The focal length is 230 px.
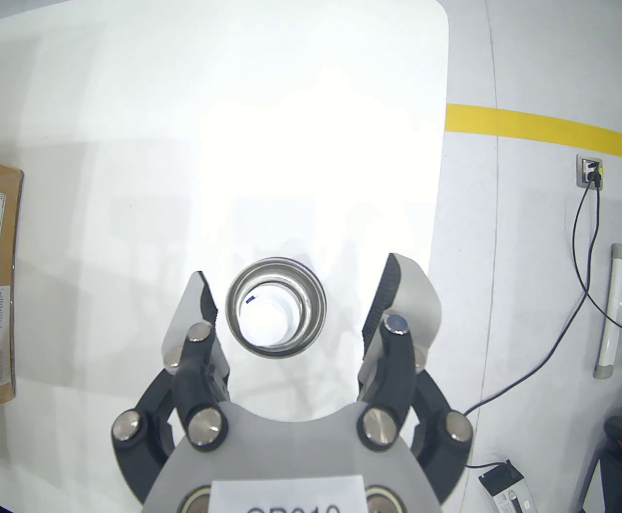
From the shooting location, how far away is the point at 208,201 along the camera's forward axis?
0.209m

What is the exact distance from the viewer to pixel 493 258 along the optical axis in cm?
74.5

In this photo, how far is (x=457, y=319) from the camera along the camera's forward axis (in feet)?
2.433

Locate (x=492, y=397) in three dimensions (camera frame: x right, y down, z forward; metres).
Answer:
(0.611, 0.457, 0.725)

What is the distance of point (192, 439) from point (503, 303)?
37.91 inches

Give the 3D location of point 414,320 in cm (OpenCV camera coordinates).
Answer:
(4.1, 2.5, 8.7)

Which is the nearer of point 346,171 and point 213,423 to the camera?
point 213,423

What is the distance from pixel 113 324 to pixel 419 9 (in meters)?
0.417

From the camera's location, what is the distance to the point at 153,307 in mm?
211

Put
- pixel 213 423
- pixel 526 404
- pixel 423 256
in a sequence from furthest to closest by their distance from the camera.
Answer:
pixel 526 404 → pixel 423 256 → pixel 213 423

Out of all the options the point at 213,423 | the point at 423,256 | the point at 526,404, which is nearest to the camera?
the point at 213,423

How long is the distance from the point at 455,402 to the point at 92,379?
90.7 cm

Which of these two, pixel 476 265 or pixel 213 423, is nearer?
pixel 213 423

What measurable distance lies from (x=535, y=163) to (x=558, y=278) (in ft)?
1.337

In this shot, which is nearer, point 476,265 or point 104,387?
point 104,387

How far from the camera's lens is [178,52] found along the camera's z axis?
0.686ft

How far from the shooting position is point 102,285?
0.699 feet

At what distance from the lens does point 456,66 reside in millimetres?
794

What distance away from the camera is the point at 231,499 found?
0.151ft

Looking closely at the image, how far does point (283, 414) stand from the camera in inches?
7.89

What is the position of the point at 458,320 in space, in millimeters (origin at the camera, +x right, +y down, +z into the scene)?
(496, 211, 741)

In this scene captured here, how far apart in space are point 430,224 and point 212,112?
219mm

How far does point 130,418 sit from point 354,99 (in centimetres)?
25.0
